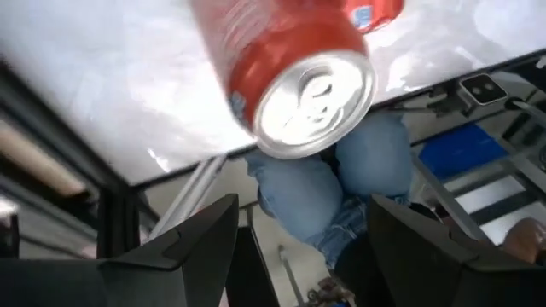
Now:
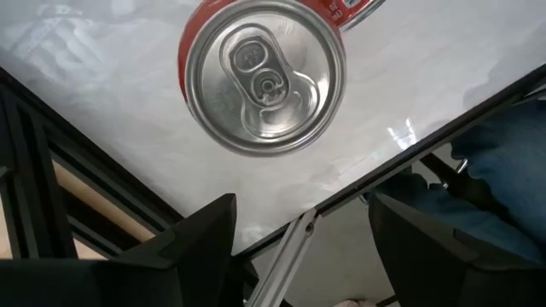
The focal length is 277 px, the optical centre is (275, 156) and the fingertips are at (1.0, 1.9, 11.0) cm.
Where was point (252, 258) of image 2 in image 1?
[146, 189]
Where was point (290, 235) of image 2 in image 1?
[200, 175]
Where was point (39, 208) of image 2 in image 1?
out of view
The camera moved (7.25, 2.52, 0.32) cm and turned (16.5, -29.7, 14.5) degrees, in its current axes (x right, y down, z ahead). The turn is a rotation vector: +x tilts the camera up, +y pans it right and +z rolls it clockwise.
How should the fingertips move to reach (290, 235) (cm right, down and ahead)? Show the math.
Match in image 1: (200, 175)
Lens distortion: small
With the camera's turn undone = (200, 175) rotated by (-16.5, 29.7, -14.5) degrees = (365, 261)
Shift in x = 365 - 290 = 75 px
Pixels from centre = 365 - 275 = 90 px
Depth = (focal length * move right - pixels from centre * move ahead) / shift = (277 * 7.25 - 90 * 0.32) / 75 = (2008.25 - 28.8) / 75 = 1979.45 / 75 = 26.4 cm
Right of the camera = (x - centre x) * depth / focal length = (290 - 275) * 26.4 / 277 = 1.4 cm
Down from the camera = (y - centre y) * depth / focal length = (235 - 156) * 26.4 / 277 = 7.5 cm
Offset = (right, down, depth) - fingertips = (1.4, 7.5, 26.4) - (1.0, 1.9, 11.0) = (0.4, 5.6, 15.4) cm
Between the fingers? no
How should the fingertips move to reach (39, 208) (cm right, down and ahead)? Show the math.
Match in image 1: out of view, so can't triangulate
Depth ≈ 16.0 cm
Right of the camera ≈ -13.8 cm
Down from the camera ≈ 3.1 cm
Offset = (right, down, depth) - fingertips = (-13.8, 3.1, 16.0) - (1.0, 1.9, 11.0) = (-14.8, 1.2, 5.0) cm
Between the fingers? no
